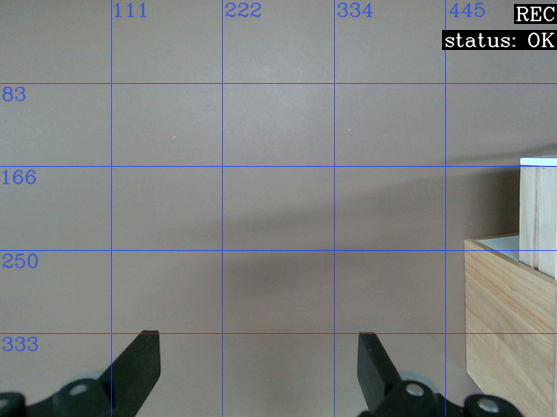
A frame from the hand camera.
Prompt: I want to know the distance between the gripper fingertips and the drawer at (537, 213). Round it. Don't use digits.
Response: Forty-one centimetres

